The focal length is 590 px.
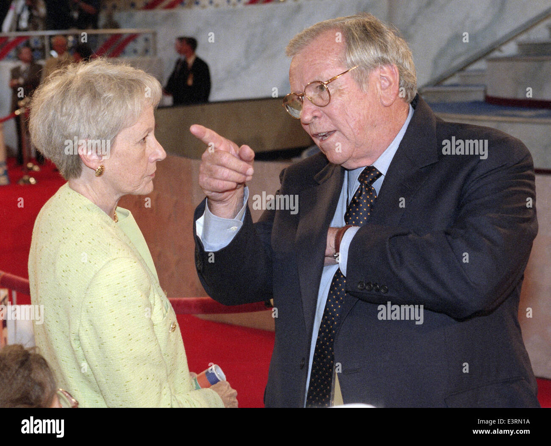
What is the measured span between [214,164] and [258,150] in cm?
637

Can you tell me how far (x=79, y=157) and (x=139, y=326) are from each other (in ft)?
1.51

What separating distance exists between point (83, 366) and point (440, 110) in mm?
5603

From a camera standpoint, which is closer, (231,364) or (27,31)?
(231,364)

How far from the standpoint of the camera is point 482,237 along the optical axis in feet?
4.85

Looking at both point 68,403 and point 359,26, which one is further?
point 359,26

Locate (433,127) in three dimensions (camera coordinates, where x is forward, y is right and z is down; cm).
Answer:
(175, 46, -28)

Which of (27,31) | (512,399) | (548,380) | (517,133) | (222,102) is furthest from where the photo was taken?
(27,31)

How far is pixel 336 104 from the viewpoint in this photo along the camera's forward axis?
167cm

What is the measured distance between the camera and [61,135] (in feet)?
4.77

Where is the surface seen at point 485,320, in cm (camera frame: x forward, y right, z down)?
(159, 56, 26)

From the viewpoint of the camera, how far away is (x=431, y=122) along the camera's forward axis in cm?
176

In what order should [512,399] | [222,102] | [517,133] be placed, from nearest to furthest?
[512,399] → [517,133] → [222,102]

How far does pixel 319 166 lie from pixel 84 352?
39.3 inches

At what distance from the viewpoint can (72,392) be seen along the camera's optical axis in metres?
1.43

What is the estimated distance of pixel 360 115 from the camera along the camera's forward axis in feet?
5.55

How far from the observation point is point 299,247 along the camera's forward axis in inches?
68.5

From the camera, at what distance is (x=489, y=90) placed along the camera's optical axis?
6691 millimetres

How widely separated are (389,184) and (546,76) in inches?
195

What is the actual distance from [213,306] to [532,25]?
21.8ft

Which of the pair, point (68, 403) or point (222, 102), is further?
point (222, 102)

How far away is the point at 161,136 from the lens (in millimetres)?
5949

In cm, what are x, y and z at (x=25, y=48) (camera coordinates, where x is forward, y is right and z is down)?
(905, -381, -267)
